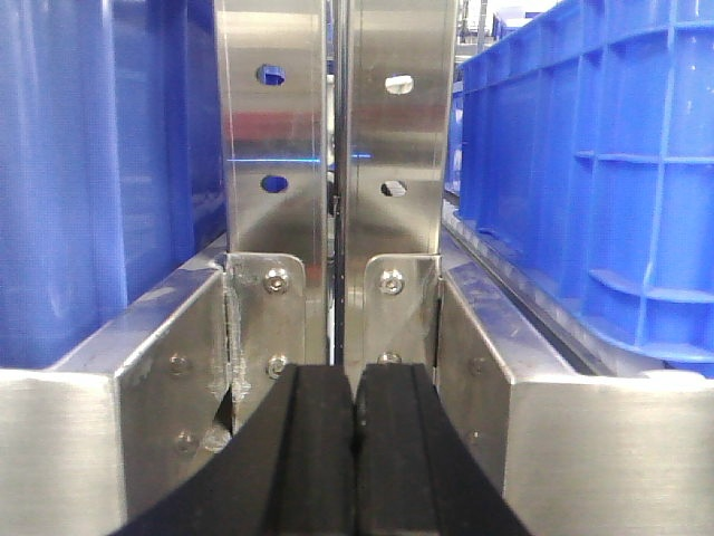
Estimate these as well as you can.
depth reading for the point at <339, 421> (centimetres): 9.0
distance camera to the point at <661, 247> (centimetres): 23.5
3D distance between the point at <268, 319> and the point at <339, 421> (centimetres): 17.0
nearer the camera, the point at <620, 283> or the point at <76, 463>: point at <76, 463>
nearer to lens (the point at <88, 104> / the point at <268, 319>): point at <88, 104>
